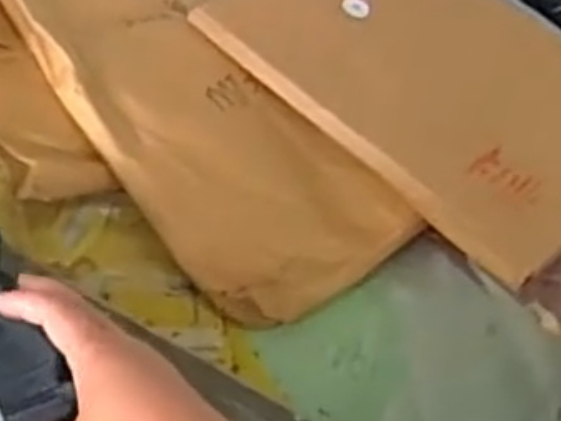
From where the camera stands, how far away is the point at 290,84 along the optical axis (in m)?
0.799

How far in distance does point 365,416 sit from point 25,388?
0.790 feet

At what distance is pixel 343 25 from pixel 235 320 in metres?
0.284

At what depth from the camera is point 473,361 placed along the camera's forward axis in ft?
2.289

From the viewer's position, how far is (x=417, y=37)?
34.21 inches

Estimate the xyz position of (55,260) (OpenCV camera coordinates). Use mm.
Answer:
(-152, 34, 694)

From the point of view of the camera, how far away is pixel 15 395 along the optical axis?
51.0 centimetres

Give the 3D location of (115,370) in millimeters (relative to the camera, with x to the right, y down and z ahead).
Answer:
(-78, 75, 488)

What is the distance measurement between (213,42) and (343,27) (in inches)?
4.41

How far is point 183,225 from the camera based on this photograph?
72.2cm

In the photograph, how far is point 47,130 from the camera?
2.365 feet

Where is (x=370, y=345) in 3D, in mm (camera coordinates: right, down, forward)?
(60, 92, 718)

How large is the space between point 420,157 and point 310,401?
0.231 m

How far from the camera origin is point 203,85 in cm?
78.9

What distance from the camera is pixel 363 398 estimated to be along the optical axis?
68.0cm

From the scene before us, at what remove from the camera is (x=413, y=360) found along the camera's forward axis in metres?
0.705

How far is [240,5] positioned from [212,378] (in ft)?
1.165

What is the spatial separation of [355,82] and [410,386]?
26.4cm
